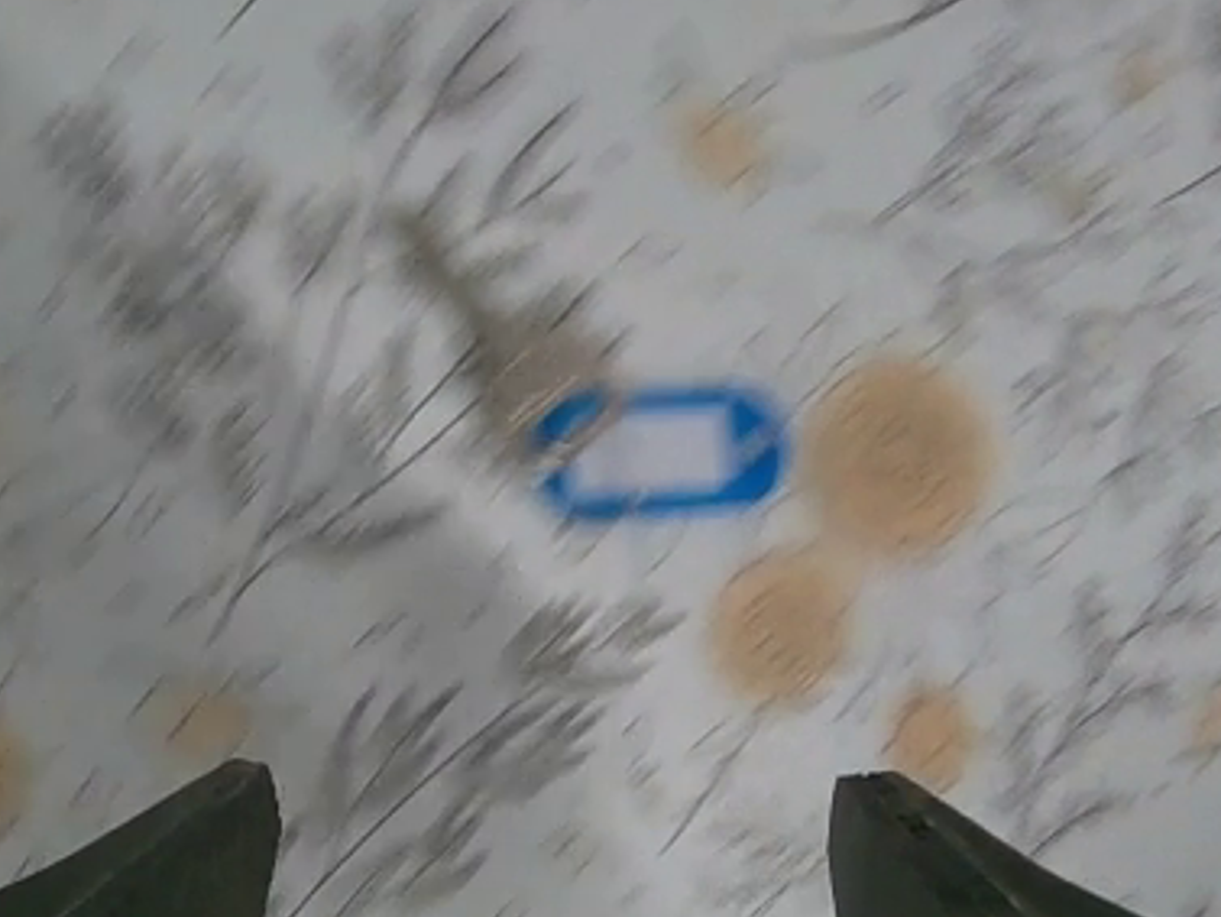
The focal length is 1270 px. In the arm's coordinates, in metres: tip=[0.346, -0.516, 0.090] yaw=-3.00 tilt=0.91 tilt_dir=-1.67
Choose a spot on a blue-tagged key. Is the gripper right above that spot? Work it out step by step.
Blue-tagged key: pixel (681, 452)
Where the gripper would land: (431, 745)
Gap right in the image ≈ 0.046 m
Gap up in the image ≈ 0.052 m
Image right, in the arm's axes = (cos(yaw), sin(yaw)) = (cos(-3.00), sin(-3.00)) = (-0.990, -0.141)
Image up, in the arm's axes = (-sin(yaw), cos(yaw)) = (0.141, -0.990)
Move = gap right · image right + gap up · image up = 0.046 · (-0.990, -0.141) + 0.052 · (0.141, -0.990) = (-0.038, -0.058) m
Goal = tip + move = (0.346, -0.516) + (-0.038, -0.058) = (0.308, -0.574) m
Length of the move = √((-0.038)² + (-0.058)²) = 0.069 m
Lined up (within 0.02 m)? 0.069 ≥ 0.02, so no
